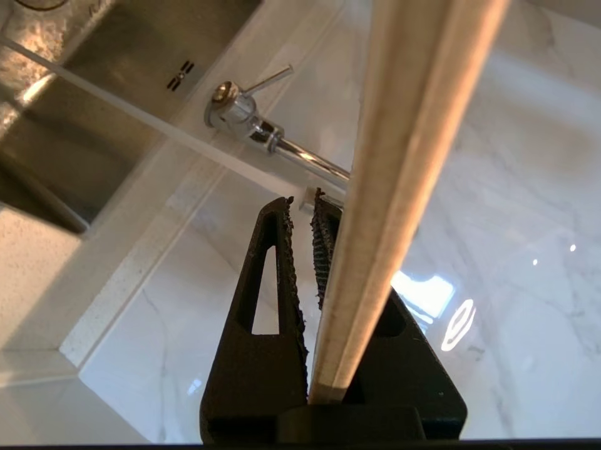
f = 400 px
- depth at the spot at pixel <520, 213> (metres): 0.58
- the spot at pixel <103, 227>–the spot at pixel <201, 247> distance (metres): 0.14
- depth to the spot at pixel <201, 247> (metres): 0.59
- spatial distance the spot at pixel <593, 19> to the spot at pixel <520, 213> (metres): 0.34
- the spot at pixel <593, 19> z distance from camera (metres): 0.65
- range to the spot at pixel <155, 205> (metres): 0.57
